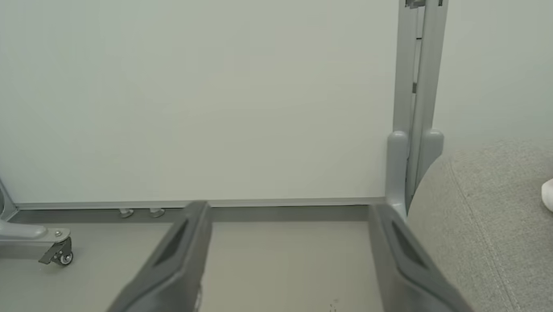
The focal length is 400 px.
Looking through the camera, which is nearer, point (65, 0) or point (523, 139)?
point (523, 139)

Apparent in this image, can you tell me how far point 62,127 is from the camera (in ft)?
2.88

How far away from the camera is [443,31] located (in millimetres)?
700

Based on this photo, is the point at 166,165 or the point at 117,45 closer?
the point at 117,45

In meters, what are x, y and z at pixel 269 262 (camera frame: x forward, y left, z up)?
(0.832, 0.016, -0.228)

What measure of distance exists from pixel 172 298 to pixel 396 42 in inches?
28.26

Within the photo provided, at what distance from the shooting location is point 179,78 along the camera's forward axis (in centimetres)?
79.5

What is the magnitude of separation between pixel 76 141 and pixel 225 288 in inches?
18.60

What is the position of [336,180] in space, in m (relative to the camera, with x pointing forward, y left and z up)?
(0.862, -0.129, -0.054)

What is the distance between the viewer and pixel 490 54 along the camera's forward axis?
707 millimetres

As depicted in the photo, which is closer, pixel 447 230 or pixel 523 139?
pixel 447 230

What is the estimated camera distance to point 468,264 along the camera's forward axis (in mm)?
366

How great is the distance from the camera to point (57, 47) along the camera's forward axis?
0.79 m

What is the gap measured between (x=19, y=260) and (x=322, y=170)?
29.64 inches

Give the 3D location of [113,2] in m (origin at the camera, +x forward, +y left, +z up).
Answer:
(0.739, 0.302, 0.281)

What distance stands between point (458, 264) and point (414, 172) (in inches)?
18.06

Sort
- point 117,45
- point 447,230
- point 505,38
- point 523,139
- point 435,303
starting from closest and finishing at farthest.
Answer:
1. point 435,303
2. point 447,230
3. point 523,139
4. point 505,38
5. point 117,45

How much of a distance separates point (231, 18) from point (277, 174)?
1.091 ft

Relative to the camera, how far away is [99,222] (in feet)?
3.37

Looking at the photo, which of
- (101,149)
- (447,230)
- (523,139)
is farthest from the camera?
(101,149)

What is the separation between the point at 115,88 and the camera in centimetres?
82.0

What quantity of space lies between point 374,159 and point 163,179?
479mm

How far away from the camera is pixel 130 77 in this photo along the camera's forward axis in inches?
31.67
